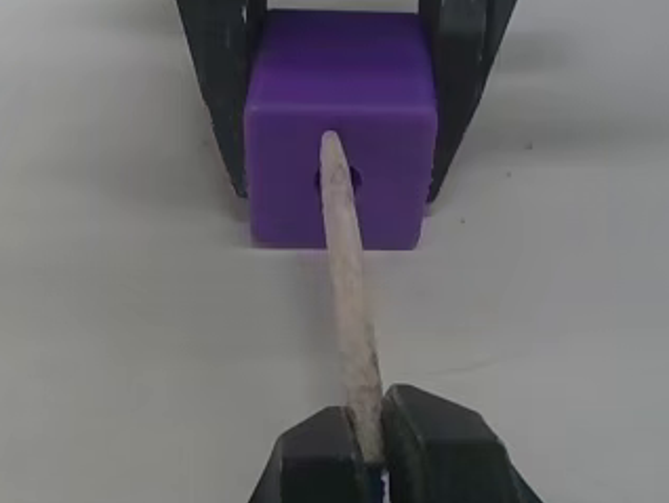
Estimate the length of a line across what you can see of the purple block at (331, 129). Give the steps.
Physical size ≈ 2.9 cm
Edge pixels: (244, 128), (434, 131)
Apparent size = √((434 − 244)² + (131 − 128)²) = 190 px
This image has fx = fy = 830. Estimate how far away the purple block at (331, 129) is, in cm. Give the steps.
Distance = focal length × physical size / apparent size = 830 × 2.9 / 190 = 12.7 cm
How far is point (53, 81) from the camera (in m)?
0.179
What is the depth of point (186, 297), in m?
0.138
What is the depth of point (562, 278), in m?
0.137
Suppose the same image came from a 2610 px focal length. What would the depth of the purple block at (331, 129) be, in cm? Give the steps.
Distance = focal length × physical size / apparent size = 2610 × 2.9 / 190 = 39.8 cm
